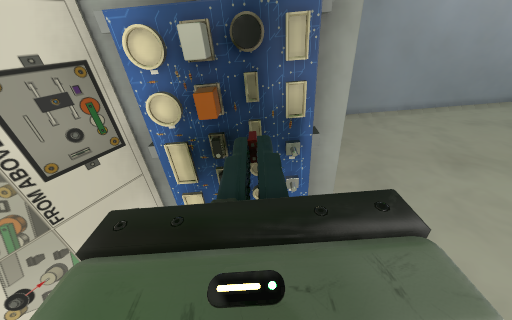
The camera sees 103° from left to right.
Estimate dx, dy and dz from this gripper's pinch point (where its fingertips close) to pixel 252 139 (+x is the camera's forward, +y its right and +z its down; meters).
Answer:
(-0.012, -0.001, -0.005)

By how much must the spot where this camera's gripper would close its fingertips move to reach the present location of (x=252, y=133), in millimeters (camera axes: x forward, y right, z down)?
(-2, -1, -11)

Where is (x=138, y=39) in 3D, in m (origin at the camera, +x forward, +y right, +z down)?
(0.156, -0.090, -0.092)

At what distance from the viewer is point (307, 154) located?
0.21 metres

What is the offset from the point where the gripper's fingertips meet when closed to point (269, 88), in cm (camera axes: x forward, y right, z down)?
(1.4, 1.4, -5.2)

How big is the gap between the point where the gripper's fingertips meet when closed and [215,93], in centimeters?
5.5

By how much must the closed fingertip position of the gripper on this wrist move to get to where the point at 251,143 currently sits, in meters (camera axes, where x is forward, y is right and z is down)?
(-0.012, -0.001, -0.002)

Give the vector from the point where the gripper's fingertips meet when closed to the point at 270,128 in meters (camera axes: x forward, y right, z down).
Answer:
(0.034, 0.016, -0.020)

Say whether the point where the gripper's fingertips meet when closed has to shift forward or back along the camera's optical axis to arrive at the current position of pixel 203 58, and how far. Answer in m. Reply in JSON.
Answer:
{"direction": "back", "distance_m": 0.018}

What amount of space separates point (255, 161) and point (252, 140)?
18mm

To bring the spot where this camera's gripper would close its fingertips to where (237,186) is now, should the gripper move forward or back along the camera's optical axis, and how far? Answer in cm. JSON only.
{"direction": "back", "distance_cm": 5.8}

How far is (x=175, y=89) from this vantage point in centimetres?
17.7

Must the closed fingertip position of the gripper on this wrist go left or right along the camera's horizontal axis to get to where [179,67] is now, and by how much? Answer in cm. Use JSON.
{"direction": "left", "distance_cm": 6.1}

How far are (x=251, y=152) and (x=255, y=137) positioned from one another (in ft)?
0.04

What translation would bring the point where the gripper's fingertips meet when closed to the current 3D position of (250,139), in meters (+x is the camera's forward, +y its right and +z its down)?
(-0.012, -0.002, -0.005)

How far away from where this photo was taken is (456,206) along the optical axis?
1.675 ft

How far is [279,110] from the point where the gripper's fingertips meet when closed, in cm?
4.9

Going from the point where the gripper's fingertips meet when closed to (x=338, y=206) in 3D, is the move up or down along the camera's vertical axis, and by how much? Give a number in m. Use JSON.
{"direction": "down", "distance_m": 0.027}

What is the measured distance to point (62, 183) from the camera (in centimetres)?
17.4
